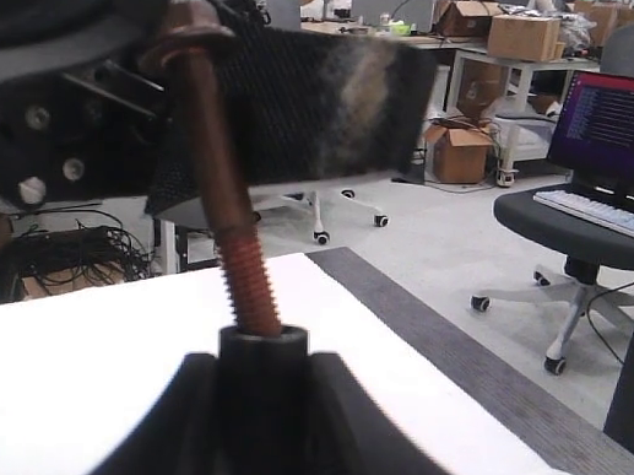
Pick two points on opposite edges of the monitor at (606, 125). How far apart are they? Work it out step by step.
Physical size: about 29.1 cm
Endpoints: (600, 176), (613, 76)
Size in the image = sqrt((613 - 600)^2 + (176 - 76)^2) = 101 px
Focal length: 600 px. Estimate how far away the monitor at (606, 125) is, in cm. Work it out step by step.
Distance from the camera = focal length * physical size / size in the image = 600 * 29.1 / 101 = 172.9 cm
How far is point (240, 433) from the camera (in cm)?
10.8
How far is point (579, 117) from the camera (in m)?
1.868
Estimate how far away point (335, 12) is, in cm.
398.4
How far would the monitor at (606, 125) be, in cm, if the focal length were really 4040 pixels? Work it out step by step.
Distance from the camera = focal length * physical size / size in the image = 4040 * 29.1 / 101 = 1164.0 cm
